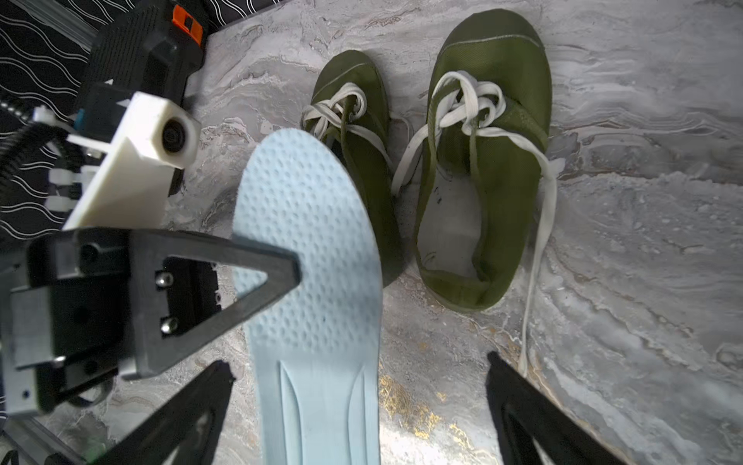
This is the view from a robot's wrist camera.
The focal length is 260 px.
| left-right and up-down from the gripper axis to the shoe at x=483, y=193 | Right by 10cm and up by 2cm. |
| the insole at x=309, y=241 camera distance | 14cm. |
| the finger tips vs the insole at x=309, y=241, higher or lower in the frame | Lower. |
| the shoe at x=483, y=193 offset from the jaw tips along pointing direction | 13cm. |
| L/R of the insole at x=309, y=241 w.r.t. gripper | Left. |
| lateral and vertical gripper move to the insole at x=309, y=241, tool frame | Left by 3cm and up by 2cm. |
